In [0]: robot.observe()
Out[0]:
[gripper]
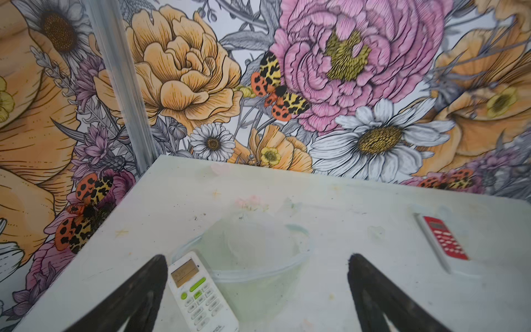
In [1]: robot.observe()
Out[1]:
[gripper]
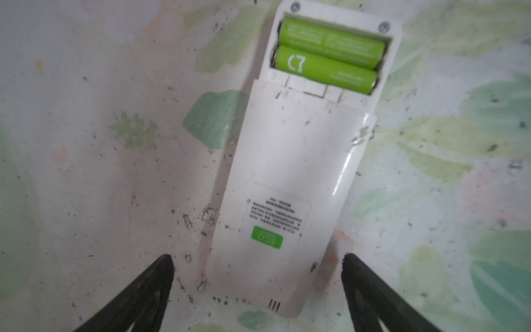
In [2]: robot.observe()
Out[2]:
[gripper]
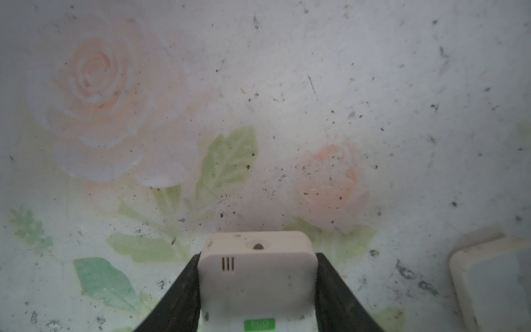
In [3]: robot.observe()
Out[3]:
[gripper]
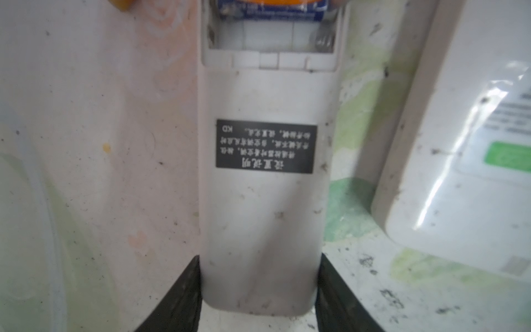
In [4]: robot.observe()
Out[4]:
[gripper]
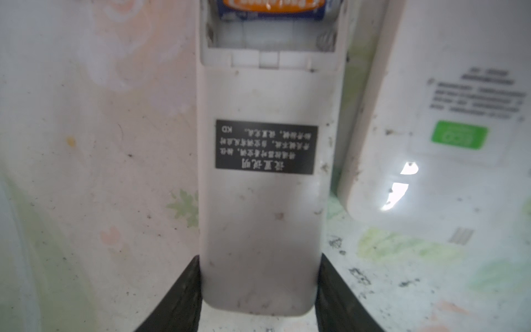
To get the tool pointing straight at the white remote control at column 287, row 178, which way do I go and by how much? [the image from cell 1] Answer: right 0.6 in / up 1.6 in
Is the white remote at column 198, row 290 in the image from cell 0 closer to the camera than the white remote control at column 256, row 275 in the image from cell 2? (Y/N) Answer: N
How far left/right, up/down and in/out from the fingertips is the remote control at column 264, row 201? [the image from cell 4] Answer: right 0.1 in / up 1.6 in / back 0.1 in
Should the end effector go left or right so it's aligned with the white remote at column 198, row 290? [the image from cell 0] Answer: left
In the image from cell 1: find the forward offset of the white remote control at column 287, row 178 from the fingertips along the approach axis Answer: approx. 0.5 in
